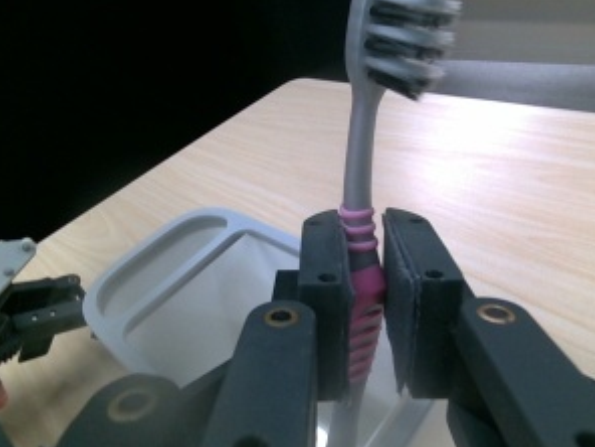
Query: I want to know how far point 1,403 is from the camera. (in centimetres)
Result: 27.6 centimetres
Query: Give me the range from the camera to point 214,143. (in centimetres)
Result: 55.4 centimetres
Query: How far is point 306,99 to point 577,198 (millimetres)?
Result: 363 millimetres
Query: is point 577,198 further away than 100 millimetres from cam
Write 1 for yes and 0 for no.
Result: 1
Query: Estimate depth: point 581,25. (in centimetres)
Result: 120.1 centimetres
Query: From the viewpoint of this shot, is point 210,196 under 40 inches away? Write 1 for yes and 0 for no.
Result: 1
